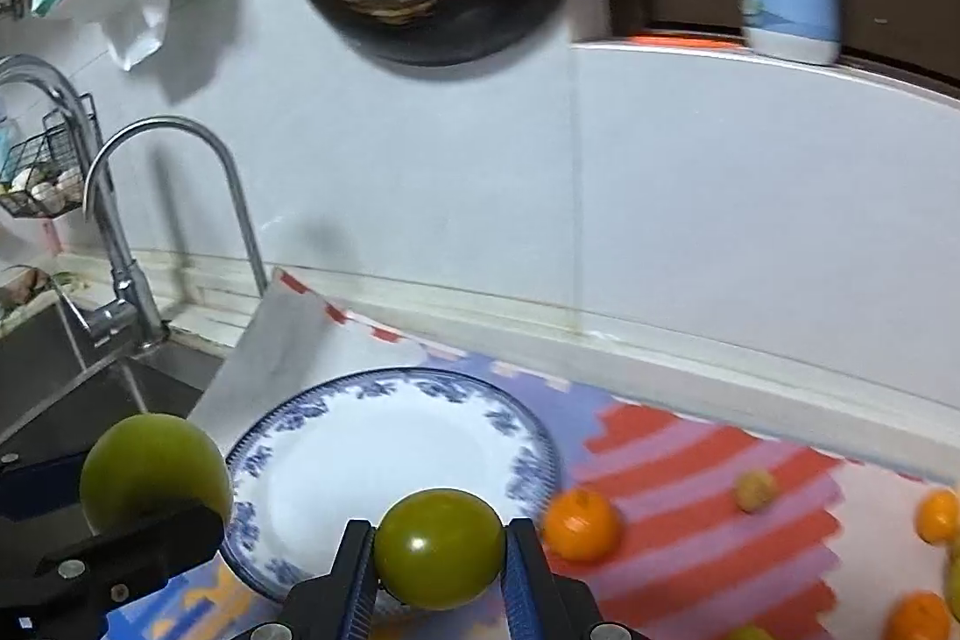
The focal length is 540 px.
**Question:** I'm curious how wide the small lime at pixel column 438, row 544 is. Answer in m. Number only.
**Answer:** 0.027

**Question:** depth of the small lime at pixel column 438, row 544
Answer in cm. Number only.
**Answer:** 10.5

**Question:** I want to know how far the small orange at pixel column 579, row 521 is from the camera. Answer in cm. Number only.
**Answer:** 26.4

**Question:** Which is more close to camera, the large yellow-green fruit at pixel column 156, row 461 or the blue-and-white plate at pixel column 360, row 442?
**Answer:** large yellow-green fruit

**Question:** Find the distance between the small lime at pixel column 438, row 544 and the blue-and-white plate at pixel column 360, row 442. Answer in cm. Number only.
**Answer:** 27.6

